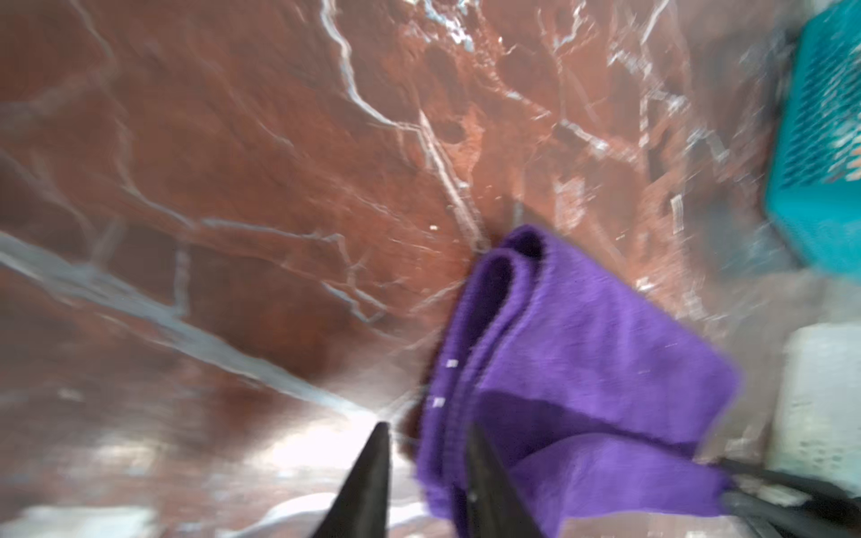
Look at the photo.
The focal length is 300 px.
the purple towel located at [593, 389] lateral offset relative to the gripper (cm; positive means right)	9.0
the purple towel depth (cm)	16.3
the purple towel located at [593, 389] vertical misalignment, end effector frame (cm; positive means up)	-4.0
